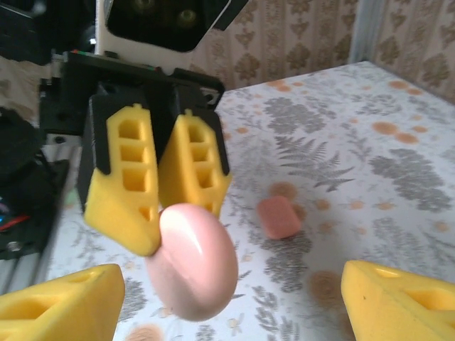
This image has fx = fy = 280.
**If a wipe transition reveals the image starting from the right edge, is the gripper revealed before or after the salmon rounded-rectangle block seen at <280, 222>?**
after

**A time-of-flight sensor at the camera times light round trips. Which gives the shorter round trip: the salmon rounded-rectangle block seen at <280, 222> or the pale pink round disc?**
the pale pink round disc

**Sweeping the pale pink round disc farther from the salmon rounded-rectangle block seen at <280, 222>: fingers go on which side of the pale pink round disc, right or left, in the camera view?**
right

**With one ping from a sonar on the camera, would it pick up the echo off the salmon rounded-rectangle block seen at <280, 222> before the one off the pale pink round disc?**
no

